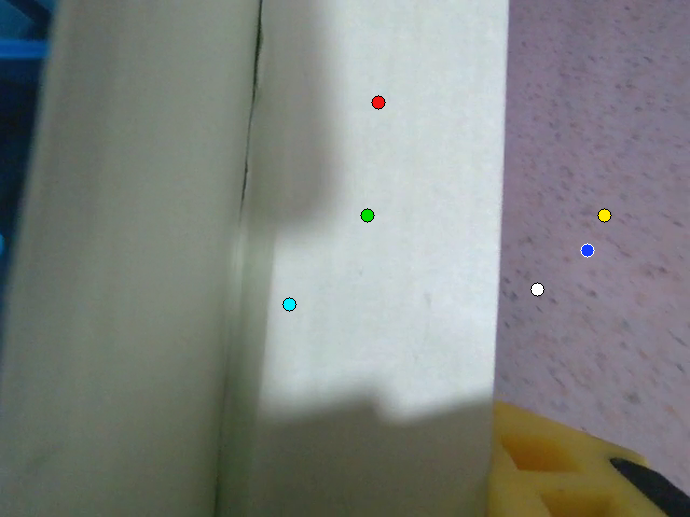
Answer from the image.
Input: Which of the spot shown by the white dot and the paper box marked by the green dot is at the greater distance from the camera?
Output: the spot shown by the white dot
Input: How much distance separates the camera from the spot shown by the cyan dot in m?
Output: ~0.056 m
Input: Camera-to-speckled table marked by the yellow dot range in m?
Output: ~0.196 m
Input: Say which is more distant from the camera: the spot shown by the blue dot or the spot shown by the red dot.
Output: the spot shown by the blue dot
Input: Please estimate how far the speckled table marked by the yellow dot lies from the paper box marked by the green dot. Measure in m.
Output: ~0.183 m
